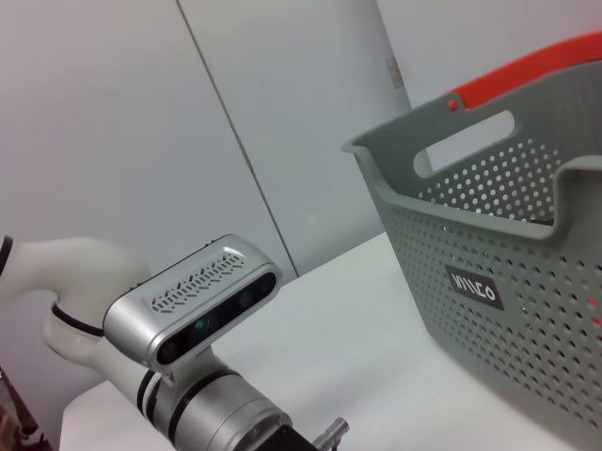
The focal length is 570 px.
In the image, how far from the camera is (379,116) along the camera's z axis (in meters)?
0.879

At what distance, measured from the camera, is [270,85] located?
824mm

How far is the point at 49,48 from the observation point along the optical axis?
730mm

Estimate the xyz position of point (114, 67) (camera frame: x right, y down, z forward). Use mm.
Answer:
(-254, -211, 757)

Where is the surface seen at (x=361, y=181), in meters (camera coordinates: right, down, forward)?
(0.086, -0.072, 0.890)

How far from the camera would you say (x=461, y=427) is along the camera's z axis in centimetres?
41.3

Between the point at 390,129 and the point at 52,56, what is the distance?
1.536 feet

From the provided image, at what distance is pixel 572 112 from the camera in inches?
21.78

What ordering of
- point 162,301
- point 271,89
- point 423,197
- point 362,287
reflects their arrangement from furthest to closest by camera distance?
point 271,89, point 362,287, point 423,197, point 162,301

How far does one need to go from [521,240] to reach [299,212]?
60.1cm

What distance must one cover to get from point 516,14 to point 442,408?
0.420 metres

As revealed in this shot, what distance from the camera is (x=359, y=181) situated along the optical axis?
0.889 m

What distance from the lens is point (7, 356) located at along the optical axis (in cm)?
77.4

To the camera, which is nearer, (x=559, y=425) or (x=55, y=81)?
(x=559, y=425)

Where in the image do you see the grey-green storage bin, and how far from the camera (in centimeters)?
(488, 236), 31.4 centimeters

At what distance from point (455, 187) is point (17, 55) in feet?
1.839

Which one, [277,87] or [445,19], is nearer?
[445,19]

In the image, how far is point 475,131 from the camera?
789mm
